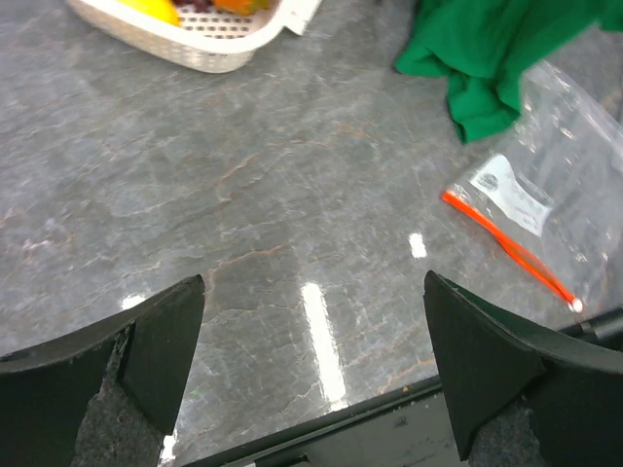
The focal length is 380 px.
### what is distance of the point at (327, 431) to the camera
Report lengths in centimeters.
39.6

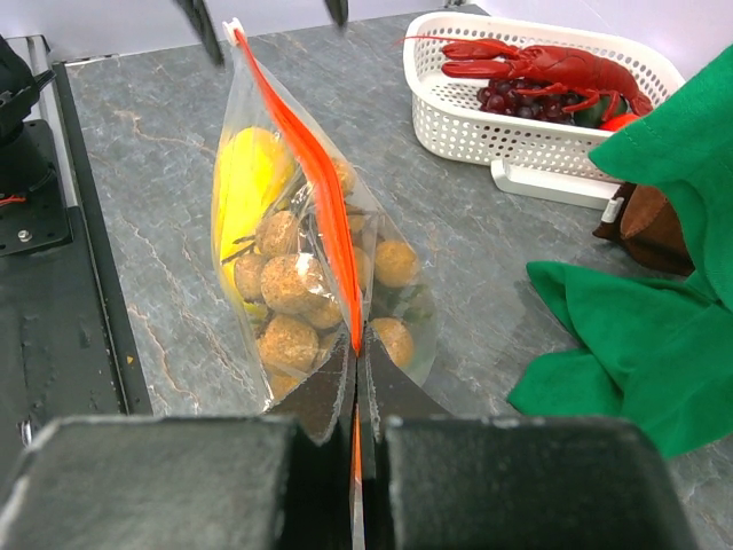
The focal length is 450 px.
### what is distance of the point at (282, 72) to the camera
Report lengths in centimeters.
64.0

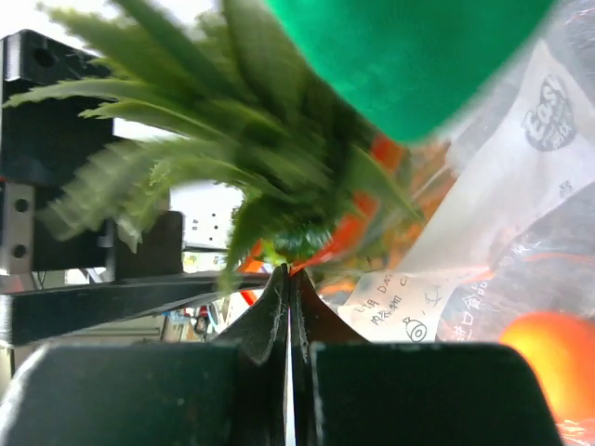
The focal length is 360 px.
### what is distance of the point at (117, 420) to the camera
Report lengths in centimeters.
3.0

